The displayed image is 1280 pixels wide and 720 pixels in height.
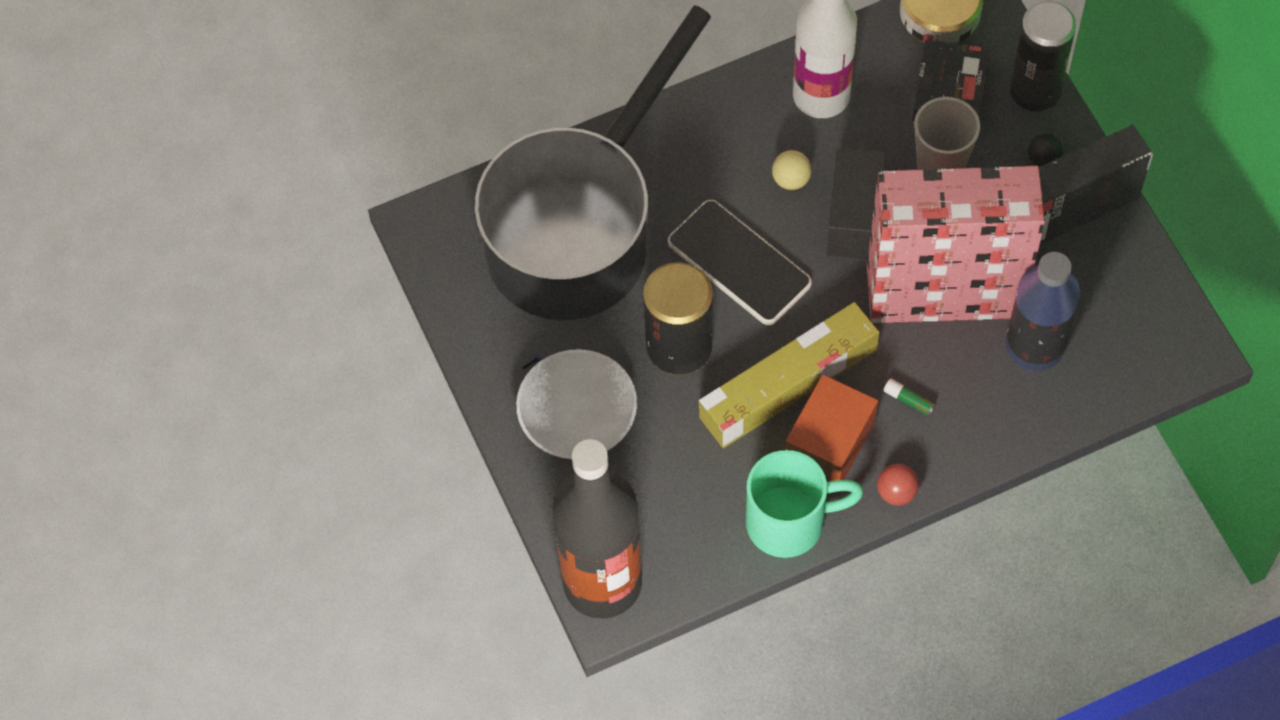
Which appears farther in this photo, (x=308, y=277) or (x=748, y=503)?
(x=308, y=277)

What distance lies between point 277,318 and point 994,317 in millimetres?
1187

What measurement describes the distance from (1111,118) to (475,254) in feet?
2.798

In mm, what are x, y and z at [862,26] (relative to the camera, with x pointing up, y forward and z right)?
(352, 2793, 235)

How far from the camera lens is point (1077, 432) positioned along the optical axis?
2.585 metres

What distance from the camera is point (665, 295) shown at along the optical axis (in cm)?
252.4

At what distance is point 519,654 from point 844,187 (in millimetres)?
903

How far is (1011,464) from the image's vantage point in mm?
2572

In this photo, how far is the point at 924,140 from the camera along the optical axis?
2690 mm

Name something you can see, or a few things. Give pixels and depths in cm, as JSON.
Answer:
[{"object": "ball", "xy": [898, 484], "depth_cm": 252.5}]

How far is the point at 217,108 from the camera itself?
3.626m

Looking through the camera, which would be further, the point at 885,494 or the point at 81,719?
the point at 81,719

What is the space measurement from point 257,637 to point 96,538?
0.252m

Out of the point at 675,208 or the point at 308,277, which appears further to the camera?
the point at 308,277

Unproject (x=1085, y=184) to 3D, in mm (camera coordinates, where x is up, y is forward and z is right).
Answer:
(172, 2599, 438)

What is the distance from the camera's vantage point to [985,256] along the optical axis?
2.519m

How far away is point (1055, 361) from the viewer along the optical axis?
2.609 metres

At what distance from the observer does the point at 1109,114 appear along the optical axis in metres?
3.108
